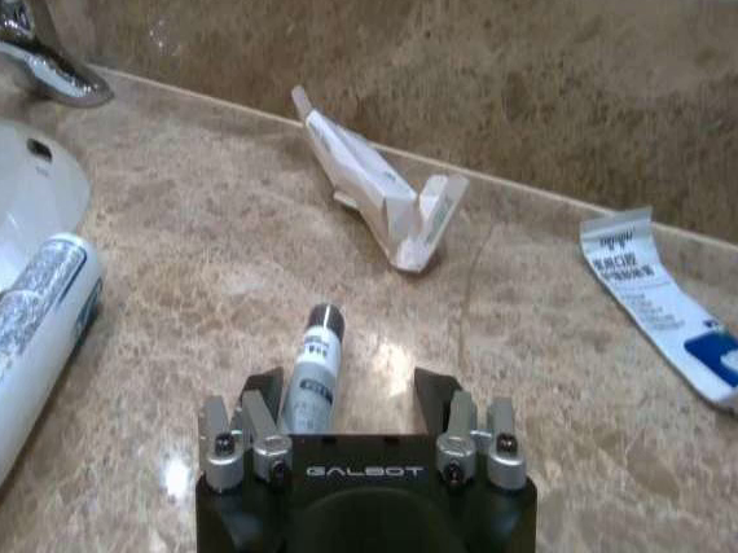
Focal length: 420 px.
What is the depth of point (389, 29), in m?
0.36
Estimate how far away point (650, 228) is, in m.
0.29
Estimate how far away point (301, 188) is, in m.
0.36
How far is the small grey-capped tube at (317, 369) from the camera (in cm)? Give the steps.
True size ≈ 2.1 cm
Edge pixels: (294, 366), (339, 372)
Apparent size = sqrt((339 - 294)^2 + (372 - 366)^2) = 45 px
Distance = focal length * true size / apparent size = 420 * 2.1 / 45 = 19.6 cm
